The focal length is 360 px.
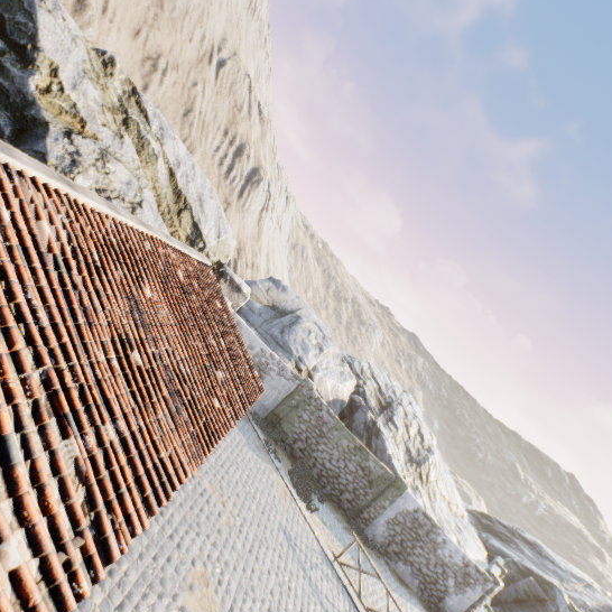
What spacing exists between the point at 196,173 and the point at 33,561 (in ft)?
58.7

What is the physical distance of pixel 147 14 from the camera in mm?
33611

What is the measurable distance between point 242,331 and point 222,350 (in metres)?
8.93

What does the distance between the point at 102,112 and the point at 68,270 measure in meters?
12.0

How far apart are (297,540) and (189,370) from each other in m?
9.26

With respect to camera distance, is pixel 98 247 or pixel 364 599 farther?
pixel 364 599

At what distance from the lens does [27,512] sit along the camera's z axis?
8.05 ft

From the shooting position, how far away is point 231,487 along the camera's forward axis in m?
11.4

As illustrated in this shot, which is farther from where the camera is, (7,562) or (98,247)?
(98,247)

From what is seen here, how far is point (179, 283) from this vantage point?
7.62 m

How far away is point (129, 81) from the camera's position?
1487 cm

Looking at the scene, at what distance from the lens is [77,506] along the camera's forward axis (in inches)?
114

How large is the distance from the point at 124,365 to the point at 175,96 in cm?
3963

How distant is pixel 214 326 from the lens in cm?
856

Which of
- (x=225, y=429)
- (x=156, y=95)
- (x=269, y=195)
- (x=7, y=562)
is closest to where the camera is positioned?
(x=7, y=562)

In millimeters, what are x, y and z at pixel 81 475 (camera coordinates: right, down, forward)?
(-1976, 1483, 3053)

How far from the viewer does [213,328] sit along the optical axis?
335 inches

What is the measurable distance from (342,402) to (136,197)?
1549 centimetres

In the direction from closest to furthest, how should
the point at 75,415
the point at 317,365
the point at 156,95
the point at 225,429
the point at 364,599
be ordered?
the point at 75,415
the point at 225,429
the point at 364,599
the point at 317,365
the point at 156,95

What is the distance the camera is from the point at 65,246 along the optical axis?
13.7ft

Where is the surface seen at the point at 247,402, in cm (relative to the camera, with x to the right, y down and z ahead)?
(-142, 228, 842)

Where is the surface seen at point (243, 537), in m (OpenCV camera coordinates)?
(-1.78, 6.45, 10.02)

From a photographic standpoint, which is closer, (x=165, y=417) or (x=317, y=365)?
(x=165, y=417)
